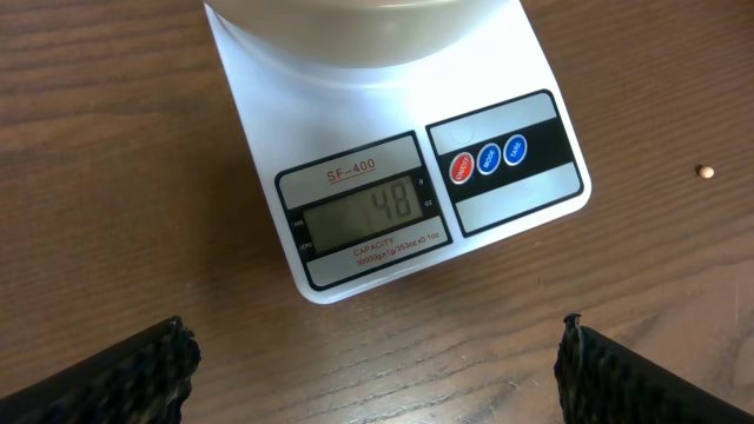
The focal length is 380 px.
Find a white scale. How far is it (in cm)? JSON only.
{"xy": [417, 153], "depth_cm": 17.5}
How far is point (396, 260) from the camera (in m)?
0.173
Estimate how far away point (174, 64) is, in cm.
19.4
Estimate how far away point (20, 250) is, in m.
0.172
